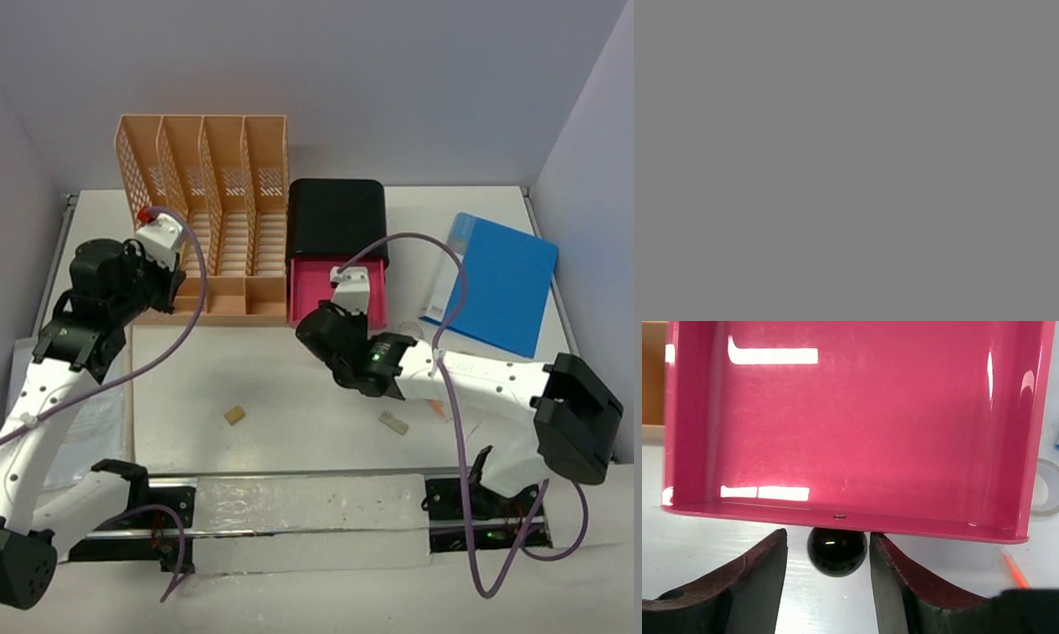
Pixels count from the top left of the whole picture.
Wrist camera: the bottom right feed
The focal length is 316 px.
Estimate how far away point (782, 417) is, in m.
0.171
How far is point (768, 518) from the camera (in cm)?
15.3
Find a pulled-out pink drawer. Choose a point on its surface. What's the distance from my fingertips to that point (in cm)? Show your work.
Where the fingertips would meet: pixel (826, 537), depth ~ 14.9 cm
Pulled-out pink drawer: pixel (856, 420), depth ~ 16.8 cm
Forward = object depth - fingertip depth = 16.8 - 14.9 = 1.9 cm
Right of the fingertips ~ 1.5 cm
Down from the fingertips ~ -6.0 cm
Total distance = sqrt(forward**2 + right**2 + down**2) = sqrt(1.9**2 + 1.5**2 + (-6.0)**2) = 6.5 cm
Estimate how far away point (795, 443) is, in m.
0.171
